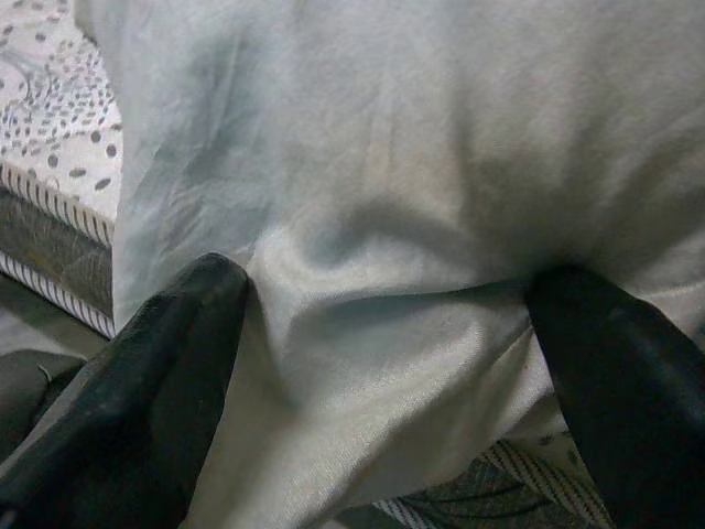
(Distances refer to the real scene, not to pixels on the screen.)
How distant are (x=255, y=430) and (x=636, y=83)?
9.0 cm

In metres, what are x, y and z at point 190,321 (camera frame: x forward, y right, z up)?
(0.070, -0.026, -0.010)

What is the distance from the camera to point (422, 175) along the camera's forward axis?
7.2 cm

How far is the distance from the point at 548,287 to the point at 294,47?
0.213ft

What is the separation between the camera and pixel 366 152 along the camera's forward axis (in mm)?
74

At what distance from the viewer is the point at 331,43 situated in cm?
7.2

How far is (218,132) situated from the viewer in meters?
0.089

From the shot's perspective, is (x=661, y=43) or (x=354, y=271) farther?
(x=354, y=271)

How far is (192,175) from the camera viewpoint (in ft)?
0.309

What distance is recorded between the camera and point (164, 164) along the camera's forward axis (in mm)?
94

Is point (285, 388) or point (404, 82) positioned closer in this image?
point (404, 82)

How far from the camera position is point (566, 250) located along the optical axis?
85 mm

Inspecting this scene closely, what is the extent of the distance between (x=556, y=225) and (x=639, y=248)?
0.70 inches

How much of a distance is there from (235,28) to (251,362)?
65 millimetres

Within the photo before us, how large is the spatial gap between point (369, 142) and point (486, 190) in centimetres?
2.0

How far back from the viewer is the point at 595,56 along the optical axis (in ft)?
0.205

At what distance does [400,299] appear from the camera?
0.088 metres

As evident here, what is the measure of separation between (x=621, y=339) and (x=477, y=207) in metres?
0.030

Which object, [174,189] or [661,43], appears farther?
[174,189]

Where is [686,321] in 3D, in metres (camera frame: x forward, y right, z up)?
(0.083, 0.061, -0.011)

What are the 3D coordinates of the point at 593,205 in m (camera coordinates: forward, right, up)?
(0.075, 0.040, 0.009)
